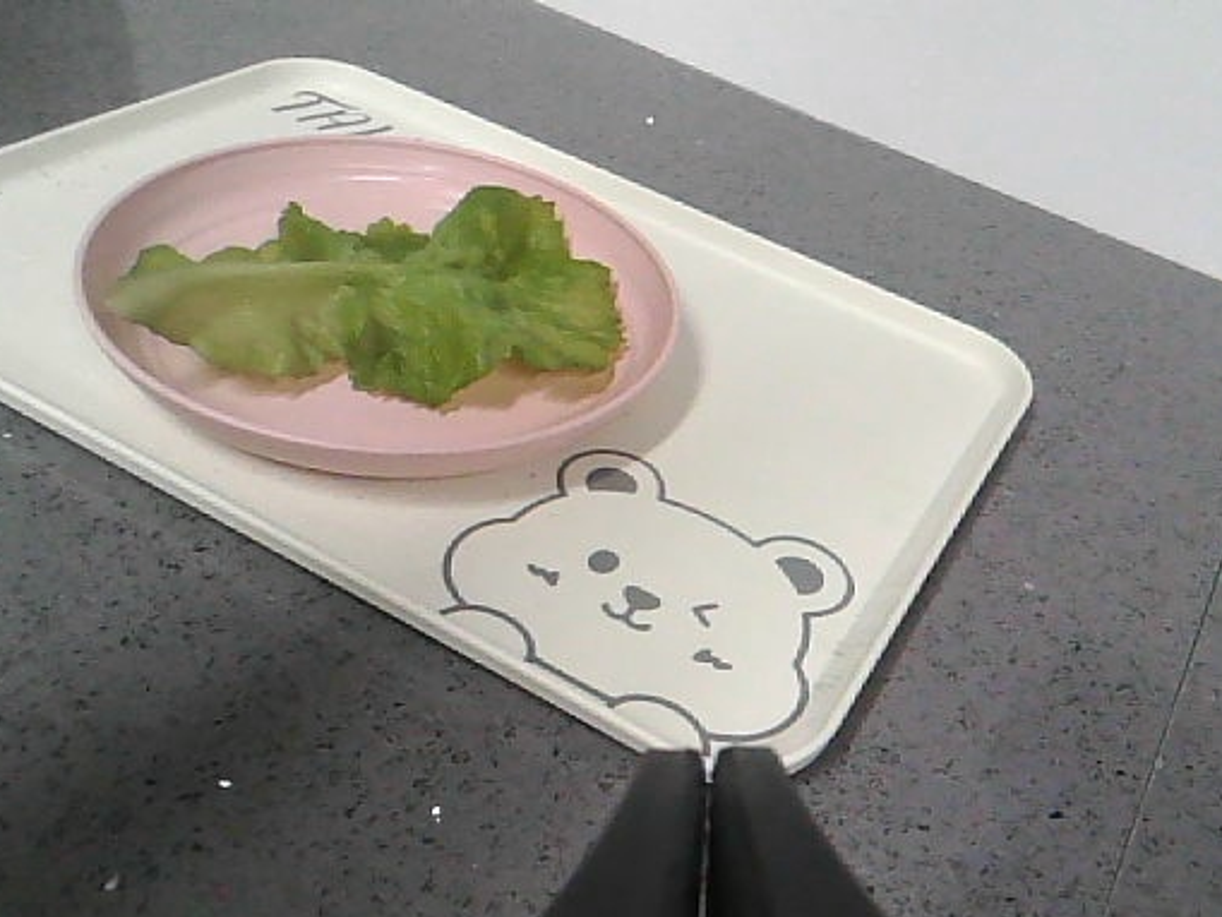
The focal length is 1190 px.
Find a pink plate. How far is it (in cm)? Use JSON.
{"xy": [224, 198], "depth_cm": 44.8}
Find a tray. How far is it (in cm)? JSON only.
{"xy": [695, 577], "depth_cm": 37.1}
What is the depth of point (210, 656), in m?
0.314
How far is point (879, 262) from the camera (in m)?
0.556
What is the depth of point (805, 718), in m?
0.335
